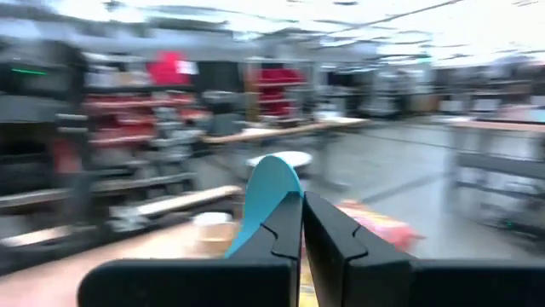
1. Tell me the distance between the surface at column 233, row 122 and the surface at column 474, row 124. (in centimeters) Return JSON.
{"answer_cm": 192}
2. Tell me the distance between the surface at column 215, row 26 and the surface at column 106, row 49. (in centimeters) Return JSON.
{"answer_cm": 173}
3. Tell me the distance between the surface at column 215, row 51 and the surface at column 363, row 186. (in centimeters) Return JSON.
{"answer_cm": 330}
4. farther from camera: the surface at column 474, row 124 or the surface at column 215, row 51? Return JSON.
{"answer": "surface at column 215, row 51"}
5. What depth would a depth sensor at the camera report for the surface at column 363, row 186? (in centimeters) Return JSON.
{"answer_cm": 308}
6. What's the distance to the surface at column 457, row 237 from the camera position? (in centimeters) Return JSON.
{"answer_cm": 204}
